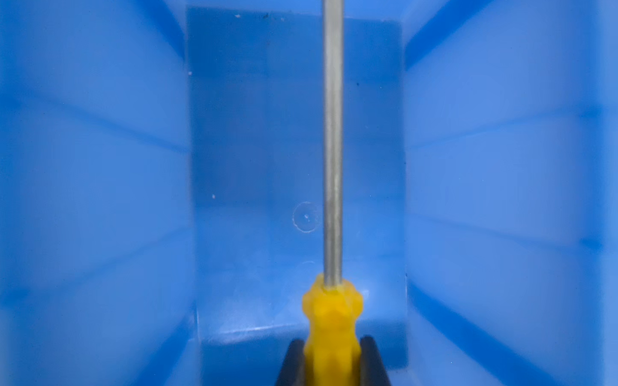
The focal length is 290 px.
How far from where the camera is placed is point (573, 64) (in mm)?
73

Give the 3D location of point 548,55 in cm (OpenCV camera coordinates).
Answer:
(7.1, -3.8, 7.9)

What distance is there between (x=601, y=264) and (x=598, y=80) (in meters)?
0.044

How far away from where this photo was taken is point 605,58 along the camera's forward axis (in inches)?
2.64

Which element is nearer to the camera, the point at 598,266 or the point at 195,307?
the point at 598,266

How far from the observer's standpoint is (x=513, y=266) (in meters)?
0.094

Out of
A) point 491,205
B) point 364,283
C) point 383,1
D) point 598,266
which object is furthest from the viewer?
point 364,283

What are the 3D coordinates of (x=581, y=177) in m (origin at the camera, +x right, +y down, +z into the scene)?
(0.074, -0.004, 0.073)

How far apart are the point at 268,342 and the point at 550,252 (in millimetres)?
147

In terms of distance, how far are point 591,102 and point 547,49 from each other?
20 millimetres

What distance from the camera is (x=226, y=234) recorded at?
0.167 meters

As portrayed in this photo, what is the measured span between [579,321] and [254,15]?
18.6cm

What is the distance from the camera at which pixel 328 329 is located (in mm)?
77

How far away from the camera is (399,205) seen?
0.567ft

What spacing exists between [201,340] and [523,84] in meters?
0.189

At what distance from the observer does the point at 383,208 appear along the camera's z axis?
6.79 inches

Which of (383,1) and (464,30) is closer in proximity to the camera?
(464,30)

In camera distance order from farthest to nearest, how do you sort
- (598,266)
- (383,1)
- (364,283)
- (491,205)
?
(364,283), (383,1), (491,205), (598,266)

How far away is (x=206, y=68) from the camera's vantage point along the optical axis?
16.2 cm

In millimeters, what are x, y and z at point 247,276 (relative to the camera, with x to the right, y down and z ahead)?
(-35, 44, 169)

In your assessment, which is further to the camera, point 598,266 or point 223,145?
point 223,145

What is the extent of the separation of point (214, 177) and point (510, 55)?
145 mm

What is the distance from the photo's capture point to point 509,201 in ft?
0.312
